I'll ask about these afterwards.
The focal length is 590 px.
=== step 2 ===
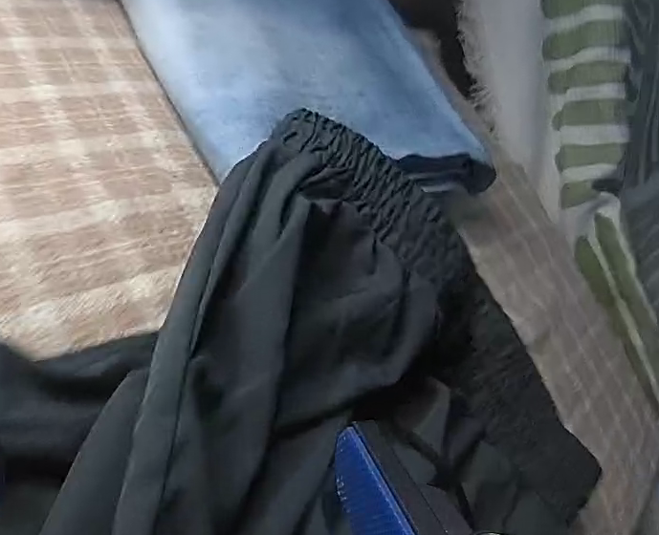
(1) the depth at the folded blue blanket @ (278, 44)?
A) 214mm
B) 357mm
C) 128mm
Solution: B
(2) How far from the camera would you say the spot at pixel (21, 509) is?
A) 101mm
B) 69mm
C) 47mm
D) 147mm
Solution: D
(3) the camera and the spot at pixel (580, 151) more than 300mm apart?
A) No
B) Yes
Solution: B
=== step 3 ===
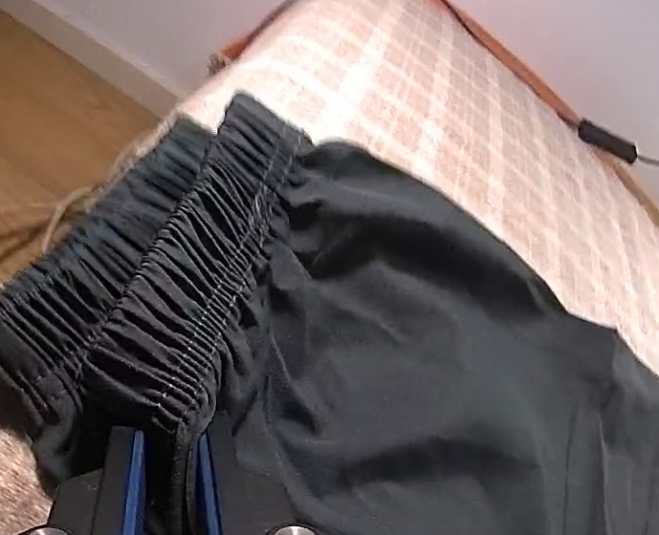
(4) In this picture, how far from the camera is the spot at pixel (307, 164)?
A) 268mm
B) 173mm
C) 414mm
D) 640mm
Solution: B
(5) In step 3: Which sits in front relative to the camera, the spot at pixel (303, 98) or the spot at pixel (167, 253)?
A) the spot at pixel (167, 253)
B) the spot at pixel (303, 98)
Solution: A
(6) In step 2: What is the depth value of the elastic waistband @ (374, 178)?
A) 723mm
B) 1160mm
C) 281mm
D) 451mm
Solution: C
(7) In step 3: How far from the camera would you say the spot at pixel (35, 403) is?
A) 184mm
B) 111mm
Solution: B
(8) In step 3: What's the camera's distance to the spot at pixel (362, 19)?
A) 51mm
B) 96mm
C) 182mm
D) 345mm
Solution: D
